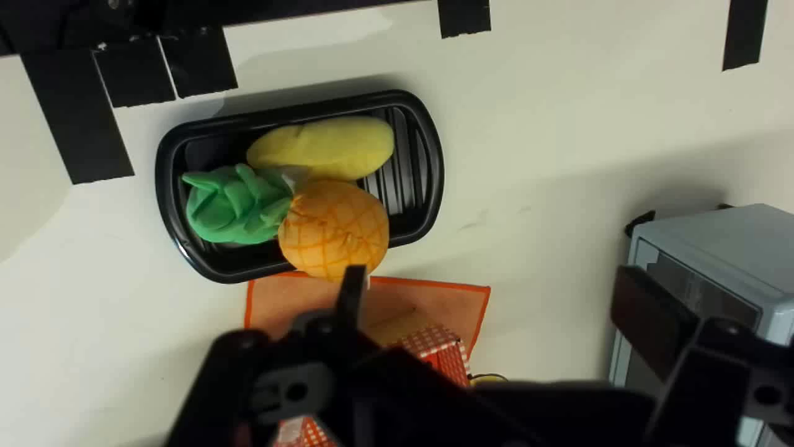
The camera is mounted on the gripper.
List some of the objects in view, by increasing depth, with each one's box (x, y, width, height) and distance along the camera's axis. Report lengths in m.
orange pineapple plush toy: [278, 181, 111, 101]; 0.355 m
yellow plush toy: [247, 116, 148, 65]; 0.387 m
gray toaster oven: [609, 204, 185, 243]; 0.452 m
black tray: [156, 91, 288, 192]; 0.465 m
red checkered box: [275, 325, 194, 122]; 0.470 m
orange cloth: [244, 272, 246, 81]; 0.531 m

